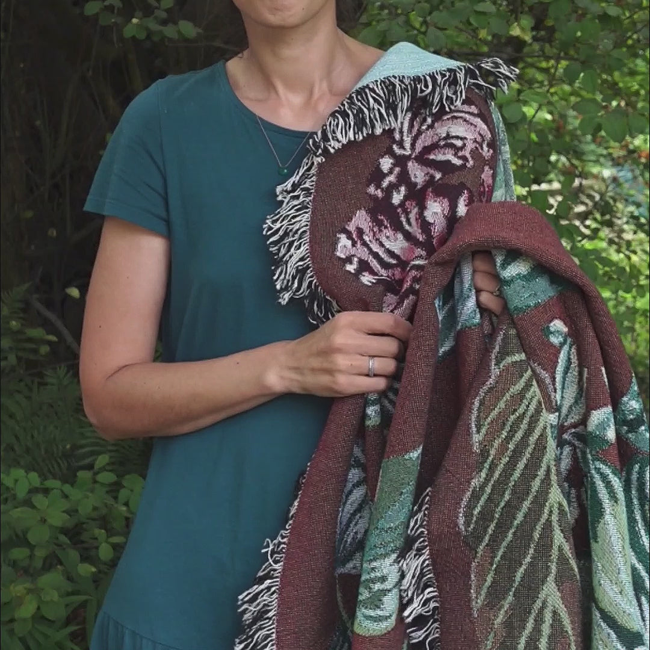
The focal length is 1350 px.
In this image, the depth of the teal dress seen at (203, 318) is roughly 1.08 m.
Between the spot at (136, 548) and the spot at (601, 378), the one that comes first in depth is the spot at (601, 378).
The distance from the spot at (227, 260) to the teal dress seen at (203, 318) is 0.05 m.
